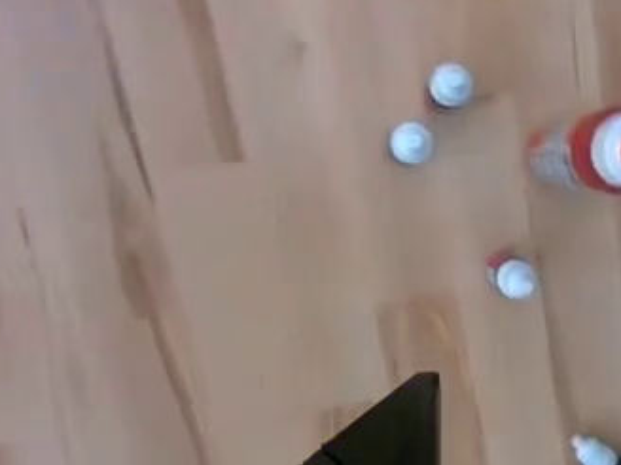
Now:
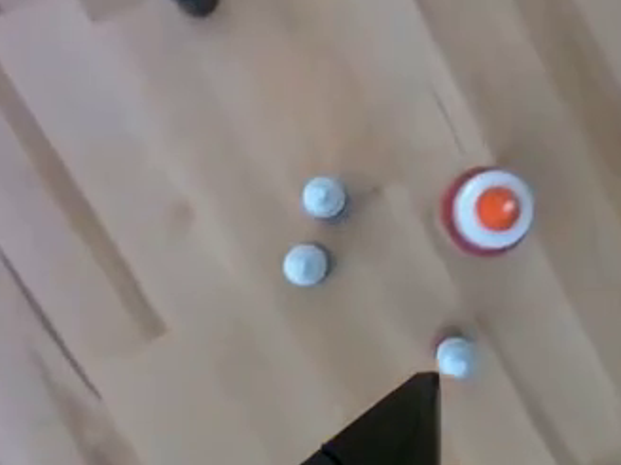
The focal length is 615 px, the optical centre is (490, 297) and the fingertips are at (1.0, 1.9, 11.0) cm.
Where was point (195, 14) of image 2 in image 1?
out of view
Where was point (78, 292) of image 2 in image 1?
[168, 91]
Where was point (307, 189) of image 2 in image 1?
[442, 72]
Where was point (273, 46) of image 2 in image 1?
out of view
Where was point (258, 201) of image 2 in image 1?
[376, 66]
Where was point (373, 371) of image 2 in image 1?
[429, 265]
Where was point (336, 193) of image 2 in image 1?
[469, 86]
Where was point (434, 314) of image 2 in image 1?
[503, 232]
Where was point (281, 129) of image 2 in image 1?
[422, 5]
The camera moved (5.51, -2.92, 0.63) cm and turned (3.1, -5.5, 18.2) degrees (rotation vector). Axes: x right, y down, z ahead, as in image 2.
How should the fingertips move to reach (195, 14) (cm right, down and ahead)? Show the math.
Same point in image 1: out of view, so can't triangulate
Depth ≈ 27.6 cm
Right of the camera ≈ -13.4 cm
Down from the camera ≈ -12.9 cm
Offset = (right, down, depth) - fingertips = (-13.4, -12.9, 27.6) - (1.0, 1.9, 11.0) = (-14.4, -14.8, 16.6) cm
Between the fingers? no
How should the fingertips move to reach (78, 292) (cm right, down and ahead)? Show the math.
Same point in image 1: (168, 91)
Lens distortion: small
Corrected for the turn = (168, 91) rotated by (-3.1, 5.5, -18.2) degrees = (203, 230)
Disparity in x = 203 - 78 = 125 px
Pixels from centre = 203 - 490 = -287 px
Depth = (focal length × move right - pixels from centre × move ahead) / disparity = (615 × 5.51 - (-287) × 0.63) / 125 = (3388.65 - (-180.81)) / 125 = 3569.46 / 125 = 28.6 cm
Right of the camera ≈ -19.4 cm
Down from the camera ≈ -0.2 cm
Offset = (right, down, depth) - fingertips = (-19.4, -0.2, 28.6) - (1.0, 1.9, 11.0) = (-20.4, -2.1, 17.6) cm
Between the fingers? no
